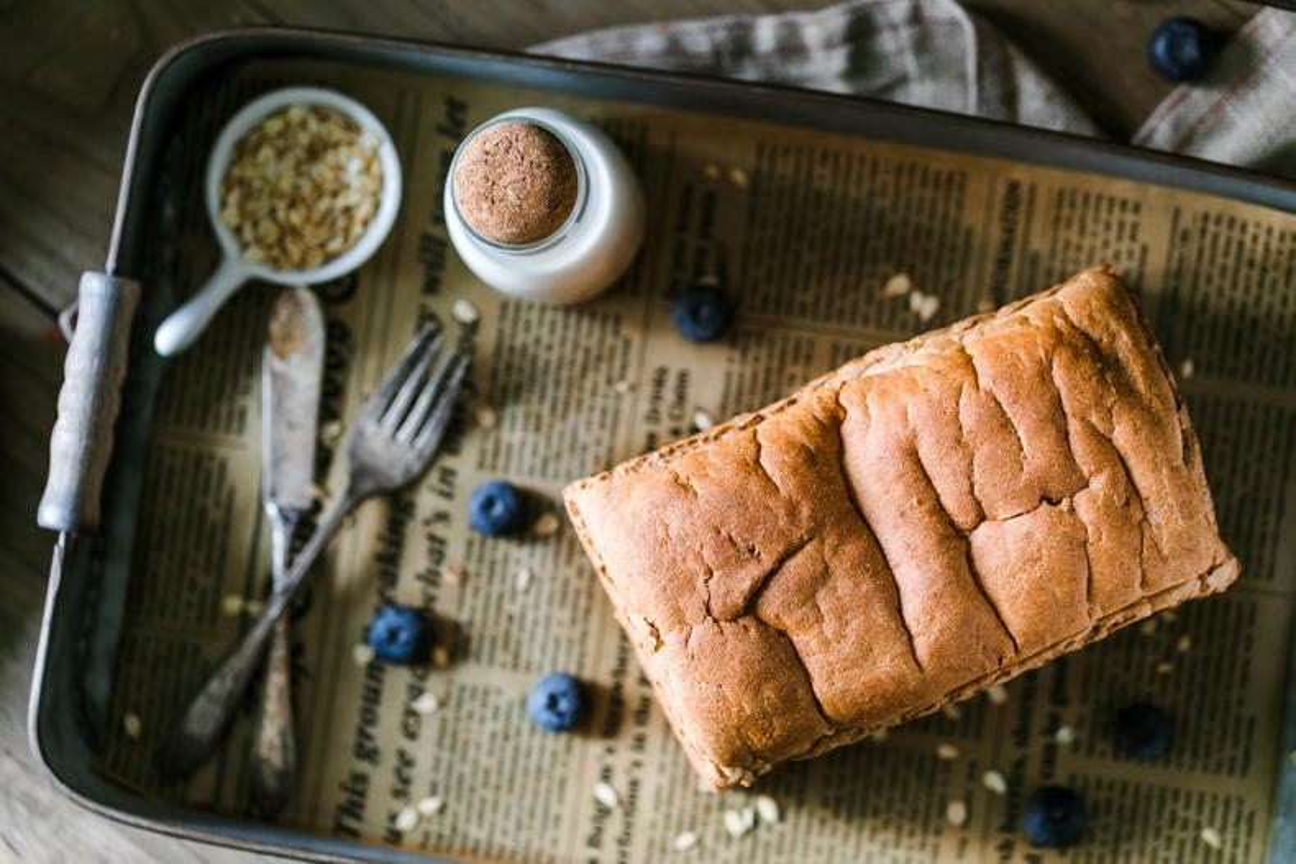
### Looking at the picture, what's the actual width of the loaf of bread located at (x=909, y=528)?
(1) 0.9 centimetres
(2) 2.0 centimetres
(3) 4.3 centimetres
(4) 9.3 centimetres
(4) 9.3 centimetres

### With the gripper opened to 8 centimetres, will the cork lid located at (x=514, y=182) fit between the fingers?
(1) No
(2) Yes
(2) Yes

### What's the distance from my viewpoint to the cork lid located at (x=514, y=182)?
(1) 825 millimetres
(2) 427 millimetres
(2) 427 millimetres

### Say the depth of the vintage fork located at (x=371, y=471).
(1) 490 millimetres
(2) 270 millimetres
(1) 490 millimetres

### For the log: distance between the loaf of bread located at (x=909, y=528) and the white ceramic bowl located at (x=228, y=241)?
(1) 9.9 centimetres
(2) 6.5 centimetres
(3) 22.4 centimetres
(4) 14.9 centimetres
(3) 22.4 centimetres

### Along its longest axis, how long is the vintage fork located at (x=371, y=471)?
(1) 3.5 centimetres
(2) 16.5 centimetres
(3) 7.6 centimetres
(2) 16.5 centimetres

